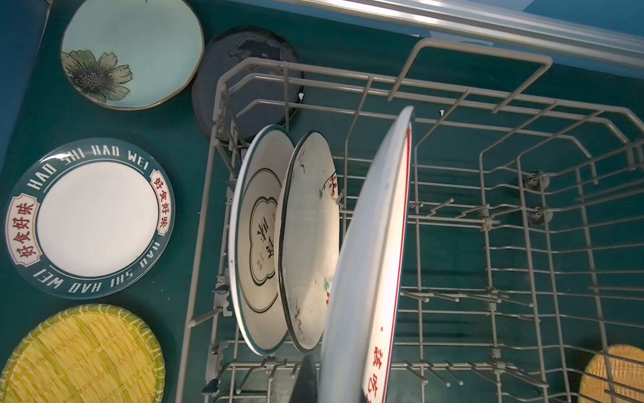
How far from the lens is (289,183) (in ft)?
0.618

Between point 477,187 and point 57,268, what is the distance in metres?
0.598

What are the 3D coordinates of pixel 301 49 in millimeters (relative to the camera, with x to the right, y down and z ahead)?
(-34, -234, 449)

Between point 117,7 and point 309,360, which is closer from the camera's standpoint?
point 309,360

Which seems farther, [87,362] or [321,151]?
[87,362]

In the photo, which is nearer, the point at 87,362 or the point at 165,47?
the point at 87,362

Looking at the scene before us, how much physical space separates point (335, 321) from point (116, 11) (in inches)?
21.58

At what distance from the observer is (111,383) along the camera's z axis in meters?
0.309

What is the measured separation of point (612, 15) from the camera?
16.90 inches

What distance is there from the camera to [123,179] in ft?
1.202

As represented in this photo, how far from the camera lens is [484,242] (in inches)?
15.53

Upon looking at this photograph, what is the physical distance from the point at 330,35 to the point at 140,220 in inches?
15.92

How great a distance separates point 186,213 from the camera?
1.214 feet

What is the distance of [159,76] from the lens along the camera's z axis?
40.0 centimetres

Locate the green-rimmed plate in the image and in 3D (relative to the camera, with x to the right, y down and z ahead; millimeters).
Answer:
(258,240), at (-49, 29, 200)

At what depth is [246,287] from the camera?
0.178 metres

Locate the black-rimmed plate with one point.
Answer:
(310,240)

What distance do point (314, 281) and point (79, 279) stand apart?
31.1 cm

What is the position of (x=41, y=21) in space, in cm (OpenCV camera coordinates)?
(-43.5, -26.1, 42.5)

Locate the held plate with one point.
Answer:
(368, 280)
